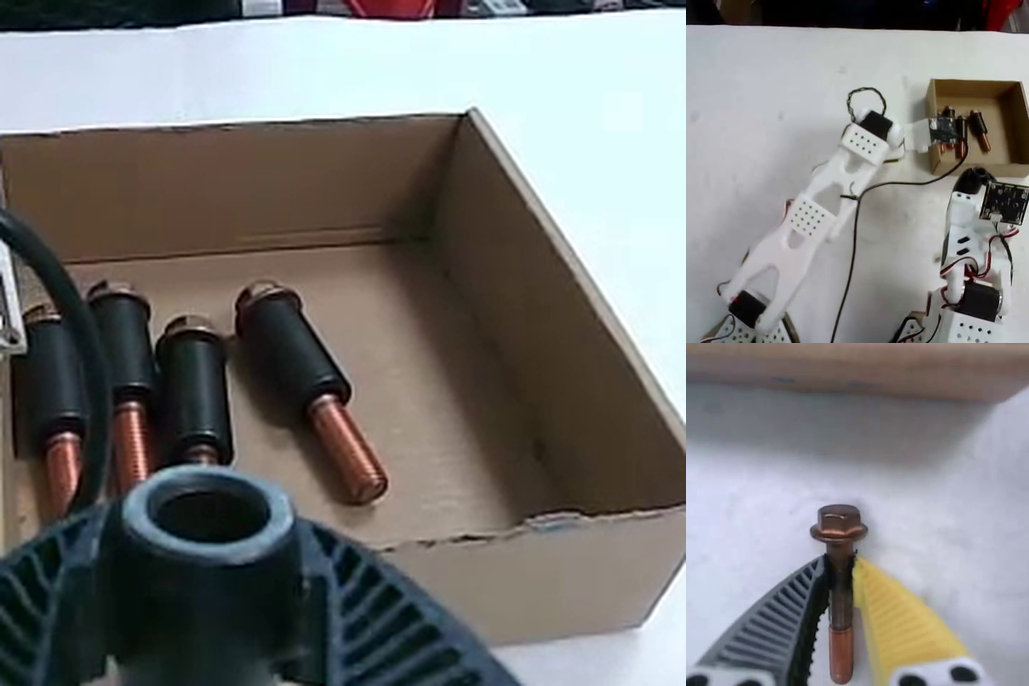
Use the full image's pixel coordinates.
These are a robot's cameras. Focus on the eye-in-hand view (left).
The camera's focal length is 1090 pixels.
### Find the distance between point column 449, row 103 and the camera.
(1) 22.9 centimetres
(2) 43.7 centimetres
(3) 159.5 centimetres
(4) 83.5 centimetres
(2) 43.7 centimetres

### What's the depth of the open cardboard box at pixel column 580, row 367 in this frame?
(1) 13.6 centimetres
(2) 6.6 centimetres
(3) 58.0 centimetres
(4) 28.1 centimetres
(4) 28.1 centimetres

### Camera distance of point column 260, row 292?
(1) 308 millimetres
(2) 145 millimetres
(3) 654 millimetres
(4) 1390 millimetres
(1) 308 millimetres

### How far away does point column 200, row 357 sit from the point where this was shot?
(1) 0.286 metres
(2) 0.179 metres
(1) 0.286 metres

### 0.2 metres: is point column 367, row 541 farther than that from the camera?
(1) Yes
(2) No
(1) Yes

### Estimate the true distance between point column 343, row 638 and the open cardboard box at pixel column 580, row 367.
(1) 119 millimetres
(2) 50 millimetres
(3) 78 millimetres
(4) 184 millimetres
(4) 184 millimetres

